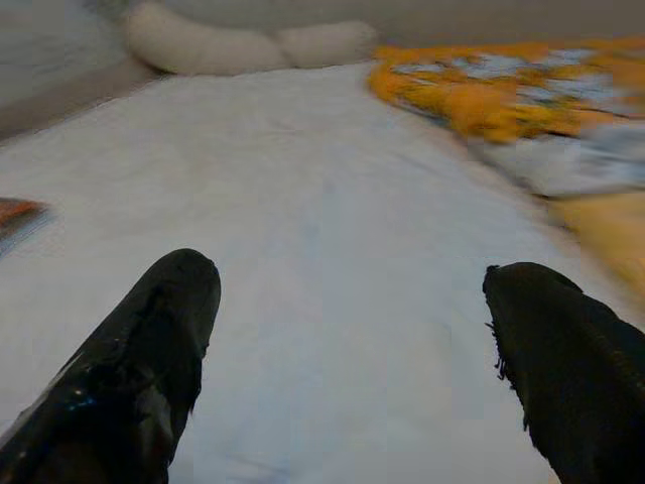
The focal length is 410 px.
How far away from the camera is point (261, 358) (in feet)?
1.071

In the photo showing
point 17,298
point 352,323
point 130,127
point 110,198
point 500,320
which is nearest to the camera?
point 500,320

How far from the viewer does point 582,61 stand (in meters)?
0.912

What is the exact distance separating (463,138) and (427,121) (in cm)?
13.6

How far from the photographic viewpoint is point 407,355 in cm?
31.2

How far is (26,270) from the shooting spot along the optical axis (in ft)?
1.501

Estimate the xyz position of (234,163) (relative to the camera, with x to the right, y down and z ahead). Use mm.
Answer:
(-136, -119, 647)

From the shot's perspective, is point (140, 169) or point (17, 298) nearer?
point (17, 298)

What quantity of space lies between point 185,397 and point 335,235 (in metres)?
0.380

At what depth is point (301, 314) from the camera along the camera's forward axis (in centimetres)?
35.9

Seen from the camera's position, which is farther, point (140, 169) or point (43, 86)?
point (43, 86)

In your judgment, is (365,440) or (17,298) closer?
(365,440)

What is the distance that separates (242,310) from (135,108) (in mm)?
806

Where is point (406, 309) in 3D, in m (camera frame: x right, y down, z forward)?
(0.074, 0.059, 0.350)

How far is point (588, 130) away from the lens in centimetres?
44.3

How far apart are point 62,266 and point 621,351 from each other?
0.516 m

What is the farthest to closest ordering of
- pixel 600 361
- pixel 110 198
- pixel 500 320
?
pixel 110 198 → pixel 500 320 → pixel 600 361

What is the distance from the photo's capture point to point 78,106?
1008 millimetres

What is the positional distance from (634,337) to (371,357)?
10.22 inches

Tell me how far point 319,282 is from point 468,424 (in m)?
0.176

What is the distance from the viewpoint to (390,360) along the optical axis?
1.018 feet

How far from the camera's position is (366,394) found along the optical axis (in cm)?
29.2

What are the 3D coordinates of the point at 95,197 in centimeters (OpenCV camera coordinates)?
(-32.6, -6.2, 59.3)
